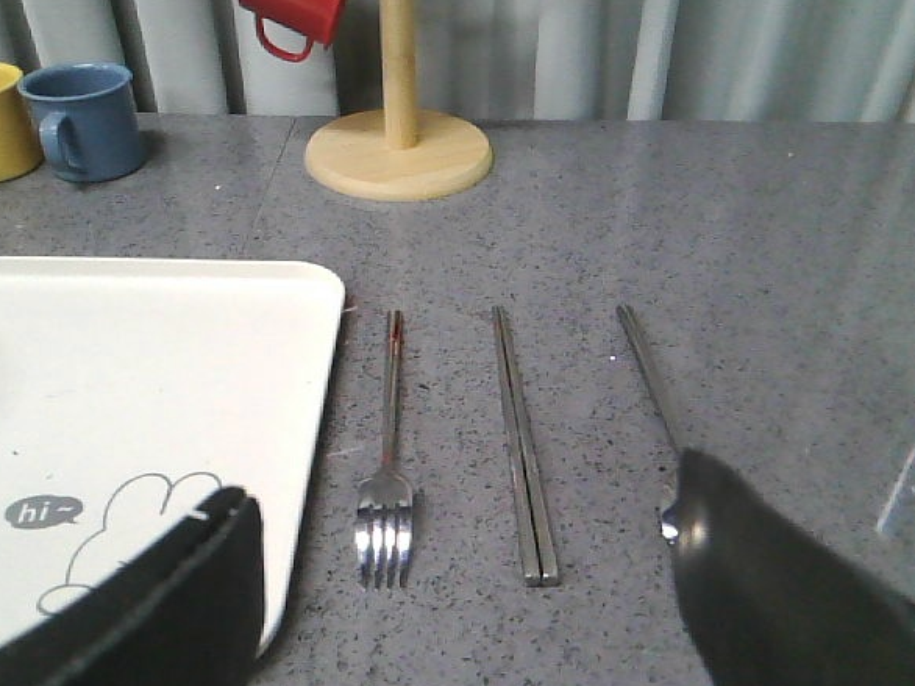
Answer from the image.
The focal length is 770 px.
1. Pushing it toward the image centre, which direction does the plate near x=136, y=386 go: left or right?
right
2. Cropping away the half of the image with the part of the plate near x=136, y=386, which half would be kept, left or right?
right
